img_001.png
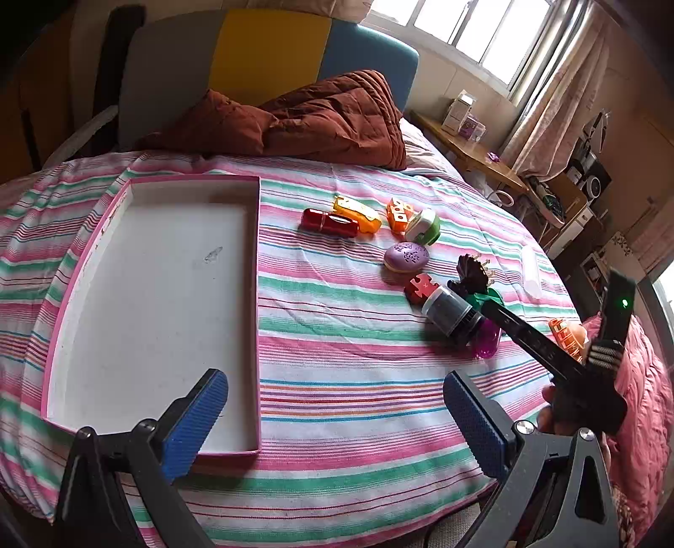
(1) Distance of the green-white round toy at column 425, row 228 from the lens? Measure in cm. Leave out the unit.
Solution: 32.8
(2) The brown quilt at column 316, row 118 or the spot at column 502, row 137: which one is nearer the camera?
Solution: brown quilt at column 316, row 118
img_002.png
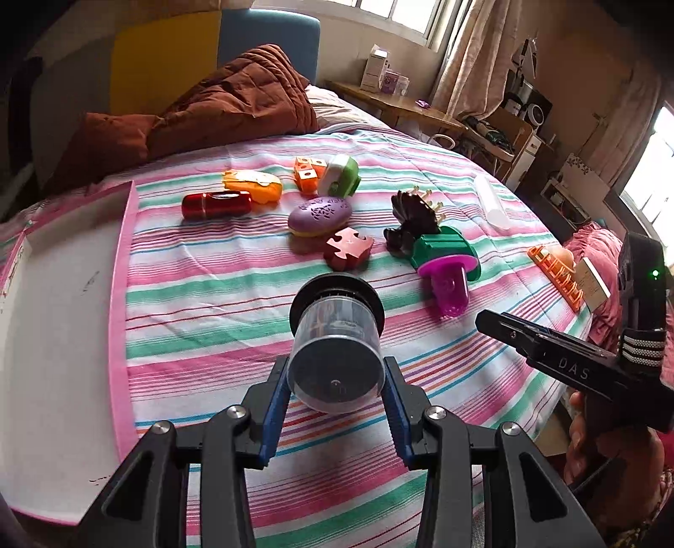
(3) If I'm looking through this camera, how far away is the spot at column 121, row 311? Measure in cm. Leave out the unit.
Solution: 13.7
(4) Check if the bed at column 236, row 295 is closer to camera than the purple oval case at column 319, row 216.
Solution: Yes.
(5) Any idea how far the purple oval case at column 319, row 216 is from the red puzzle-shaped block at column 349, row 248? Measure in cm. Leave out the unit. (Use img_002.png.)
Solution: 4.1
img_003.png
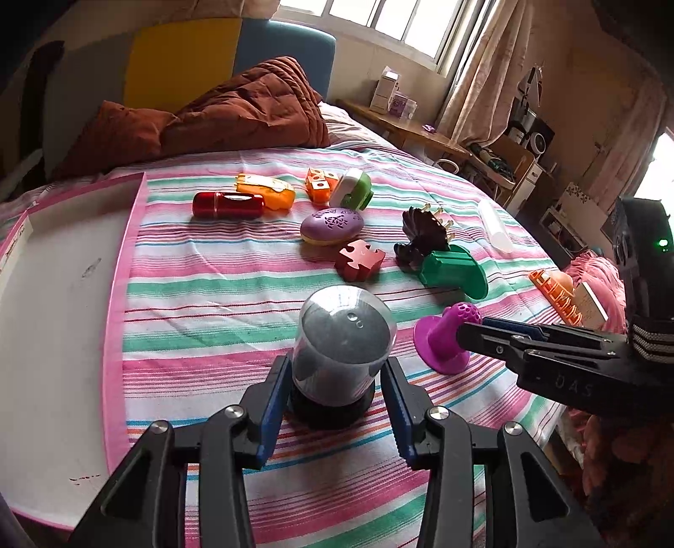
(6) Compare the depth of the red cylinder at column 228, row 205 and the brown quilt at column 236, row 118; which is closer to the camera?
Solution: red cylinder
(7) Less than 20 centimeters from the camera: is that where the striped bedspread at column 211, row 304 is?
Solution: Yes.
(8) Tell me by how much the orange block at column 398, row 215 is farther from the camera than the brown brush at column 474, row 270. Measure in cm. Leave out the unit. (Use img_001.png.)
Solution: 6.1
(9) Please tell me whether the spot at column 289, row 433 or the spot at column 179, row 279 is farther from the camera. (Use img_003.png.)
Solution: spot at column 179, row 279
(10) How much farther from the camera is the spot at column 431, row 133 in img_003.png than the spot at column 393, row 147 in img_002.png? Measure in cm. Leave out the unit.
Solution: 53.8
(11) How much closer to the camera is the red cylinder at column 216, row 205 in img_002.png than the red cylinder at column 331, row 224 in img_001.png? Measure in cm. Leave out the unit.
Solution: 8.5
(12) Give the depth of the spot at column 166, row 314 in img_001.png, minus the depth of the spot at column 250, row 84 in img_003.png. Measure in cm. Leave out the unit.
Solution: -19.6
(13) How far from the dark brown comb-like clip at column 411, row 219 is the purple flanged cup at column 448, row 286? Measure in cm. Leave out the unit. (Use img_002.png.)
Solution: 8.7
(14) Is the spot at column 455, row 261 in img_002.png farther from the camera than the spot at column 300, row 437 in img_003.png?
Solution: Yes.
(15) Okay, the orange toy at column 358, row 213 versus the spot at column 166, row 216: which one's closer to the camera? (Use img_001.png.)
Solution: spot at column 166, row 216
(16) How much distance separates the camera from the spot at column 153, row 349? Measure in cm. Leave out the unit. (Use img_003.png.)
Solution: 13.0
